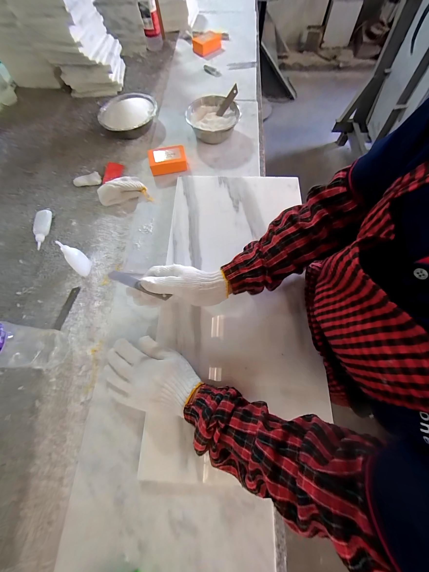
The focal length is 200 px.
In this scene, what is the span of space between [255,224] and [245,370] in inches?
12.14

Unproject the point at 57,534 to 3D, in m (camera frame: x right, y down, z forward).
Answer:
(-0.224, 0.356, 0.282)

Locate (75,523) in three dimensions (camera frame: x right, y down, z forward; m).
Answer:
(-0.202, 0.344, 0.286)

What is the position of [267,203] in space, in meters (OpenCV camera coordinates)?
(0.126, -0.195, 0.465)

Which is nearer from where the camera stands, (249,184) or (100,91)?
(249,184)

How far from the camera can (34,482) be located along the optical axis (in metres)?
0.306

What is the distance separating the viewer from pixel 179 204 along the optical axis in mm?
466

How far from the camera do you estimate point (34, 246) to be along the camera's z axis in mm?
460

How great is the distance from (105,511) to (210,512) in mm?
152

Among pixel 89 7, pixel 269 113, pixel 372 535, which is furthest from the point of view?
pixel 269 113

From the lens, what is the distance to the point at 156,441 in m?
0.308

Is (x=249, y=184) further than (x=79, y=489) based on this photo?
Yes

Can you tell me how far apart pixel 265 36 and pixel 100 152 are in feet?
7.554

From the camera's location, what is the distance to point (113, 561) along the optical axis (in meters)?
0.268

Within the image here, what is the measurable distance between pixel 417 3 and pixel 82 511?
2290 mm

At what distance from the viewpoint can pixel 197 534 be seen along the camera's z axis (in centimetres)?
27.7

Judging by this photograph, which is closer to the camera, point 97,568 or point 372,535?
point 372,535

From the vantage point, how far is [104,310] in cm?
39.9

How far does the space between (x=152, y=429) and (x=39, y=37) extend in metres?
1.028

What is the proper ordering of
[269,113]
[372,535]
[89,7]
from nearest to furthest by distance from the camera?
1. [372,535]
2. [89,7]
3. [269,113]

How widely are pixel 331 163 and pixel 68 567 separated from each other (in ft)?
7.416

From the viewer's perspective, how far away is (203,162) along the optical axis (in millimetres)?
530

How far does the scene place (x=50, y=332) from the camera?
359mm
